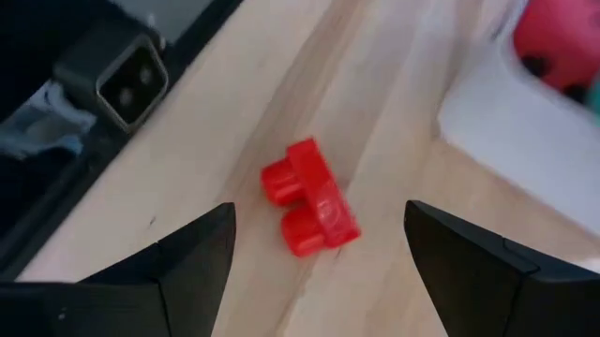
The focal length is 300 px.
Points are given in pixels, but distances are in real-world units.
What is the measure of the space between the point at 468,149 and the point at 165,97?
21.3 cm

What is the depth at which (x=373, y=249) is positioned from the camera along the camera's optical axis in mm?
193

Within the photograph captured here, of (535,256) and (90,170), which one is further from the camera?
(90,170)

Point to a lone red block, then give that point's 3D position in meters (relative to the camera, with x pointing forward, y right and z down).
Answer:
[309,211], at (0.169, 0.006, 0.024)

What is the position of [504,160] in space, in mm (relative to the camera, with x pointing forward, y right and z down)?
(204, 138, -4)

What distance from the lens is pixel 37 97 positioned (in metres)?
0.19

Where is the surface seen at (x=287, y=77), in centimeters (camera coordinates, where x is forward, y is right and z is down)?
(22.9, -0.8, -6.7)

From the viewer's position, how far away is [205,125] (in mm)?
205

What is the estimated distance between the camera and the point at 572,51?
0.17 m

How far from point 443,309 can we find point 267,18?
23.5 cm

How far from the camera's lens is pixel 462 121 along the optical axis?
20.2 centimetres

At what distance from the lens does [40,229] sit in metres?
0.17

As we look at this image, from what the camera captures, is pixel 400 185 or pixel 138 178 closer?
pixel 138 178

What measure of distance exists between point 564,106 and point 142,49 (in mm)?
219

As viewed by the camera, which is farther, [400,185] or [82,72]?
[400,185]

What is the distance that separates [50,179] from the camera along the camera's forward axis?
0.18 meters

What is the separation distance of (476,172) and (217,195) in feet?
0.60

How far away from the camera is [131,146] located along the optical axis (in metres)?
0.19
